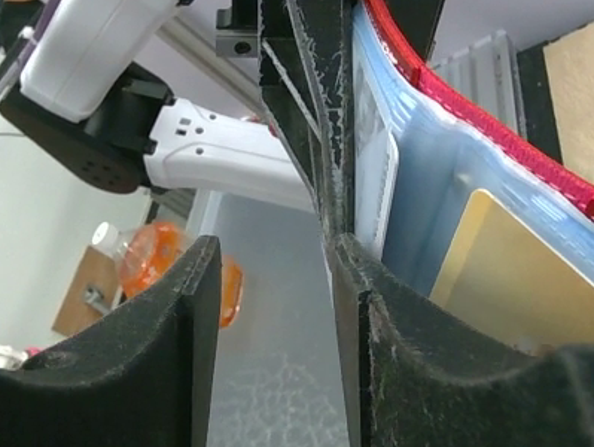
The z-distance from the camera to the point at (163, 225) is 72.8 centimeters.
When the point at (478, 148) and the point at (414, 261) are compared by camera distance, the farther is the point at (414, 261).
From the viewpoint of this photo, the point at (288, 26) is 17.9 centimeters away.
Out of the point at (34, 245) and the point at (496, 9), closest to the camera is the point at (496, 9).
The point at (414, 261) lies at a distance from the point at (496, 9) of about 60.4 centimeters.
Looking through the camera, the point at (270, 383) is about 67.0 centimeters away.
